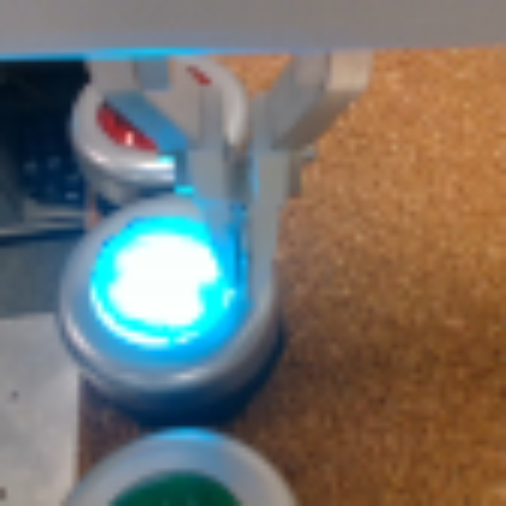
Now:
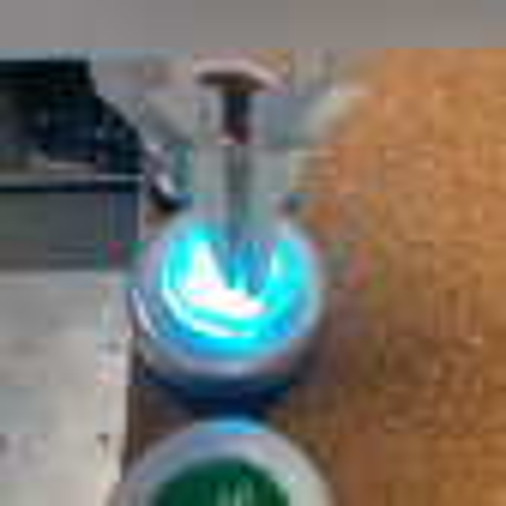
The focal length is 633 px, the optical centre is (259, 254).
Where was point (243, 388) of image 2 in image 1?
[196, 398]
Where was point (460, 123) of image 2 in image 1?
[421, 99]
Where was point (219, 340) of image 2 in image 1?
[161, 347]
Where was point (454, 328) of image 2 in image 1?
[431, 312]
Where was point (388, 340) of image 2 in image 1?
[360, 332]
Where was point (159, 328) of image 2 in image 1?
[93, 344]
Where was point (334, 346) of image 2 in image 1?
[301, 345]
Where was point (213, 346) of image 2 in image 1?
[155, 354]
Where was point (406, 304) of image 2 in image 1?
[377, 292]
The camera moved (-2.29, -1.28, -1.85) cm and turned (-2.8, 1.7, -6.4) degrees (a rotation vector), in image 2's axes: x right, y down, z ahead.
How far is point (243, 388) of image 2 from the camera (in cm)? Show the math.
Same point in image 1: (196, 398)
Lens distortion: small
With the camera's turn undone = (196, 398) rotated by (2.8, -1.7, 6.4) degrees = (164, 357)
Shift in x = 164 - 243 = -79 px
Pixels from centre = 164 - 259 = -95 px
Depth = (focal length * move right - pixels from centre * move ahead) / shift = (633 * (-2.29) - (-95) * (-1.85)) / (-79) = (-1449.57 - 175.75) / (-79) = -1625.32 / (-79) = 20.6 cm
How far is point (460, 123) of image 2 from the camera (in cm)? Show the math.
Same point in image 1: (421, 99)
Lens distortion: small
With the camera's turn undone = (421, 99) rotated by (2.8, -1.7, 6.4) degrees = (421, 85)
Shift in x = 421 - 460 = -39 px
Pixels from centre = 421 - 259 = 162 px
Depth = (focal length * move right - pixels from centre * move ahead) / shift = (633 * (-2.29) - 162 * (-1.85)) / (-39) = (-1449.57 - (-299.7)) / (-39) = -1149.87 / (-39) = 29.5 cm
